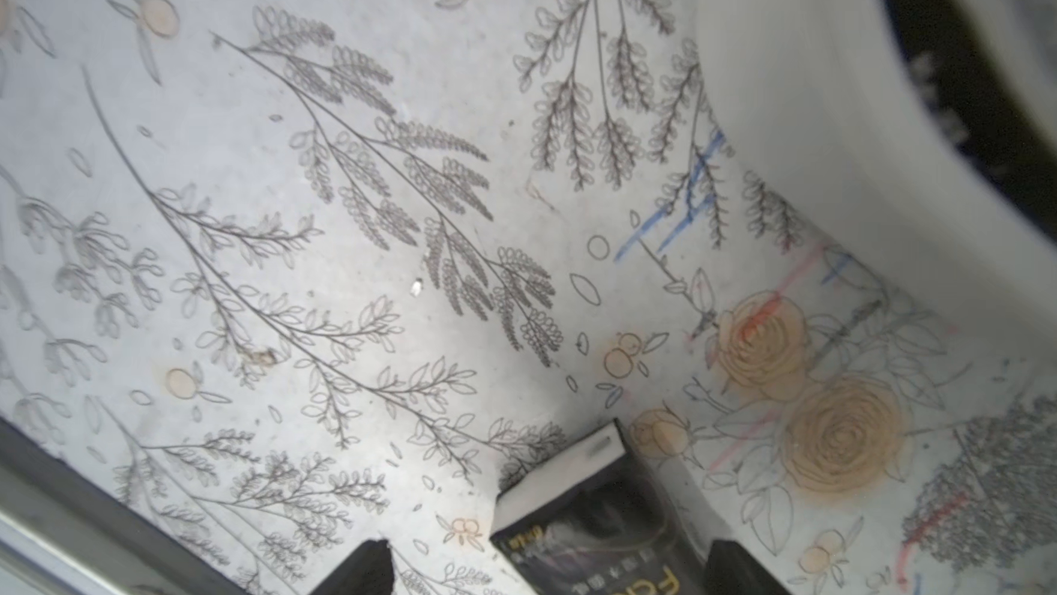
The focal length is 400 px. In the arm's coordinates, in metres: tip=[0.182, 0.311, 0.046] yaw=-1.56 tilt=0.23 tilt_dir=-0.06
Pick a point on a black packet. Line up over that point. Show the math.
Black packet: at (607, 558)
Where the gripper would land: (550, 523)
Gap right in the image ≈ 0.016 m
Gap up in the image ≈ -0.010 m
Image right, in the arm's axes = (cos(yaw), sin(yaw)) = (cos(-1.56), sin(-1.56)) = (0.011, -1.000)
Image up, in the arm's axes = (-sin(yaw), cos(yaw)) = (1.000, 0.011)
Move = gap right × image right + gap up × image up = 0.016 × (0.011, -1.000) + (-0.010) × (1.000, 0.011) = (-0.010, -0.016) m
Target = tip + move = (0.182, 0.311) + (-0.010, -0.016) = (0.172, 0.295) m
Distance to move = √((-0.010)² + (-0.016)²) = 0.019 m
Lined up to begin with (within 0.02 m)? 0.019 < 0.02, so yes
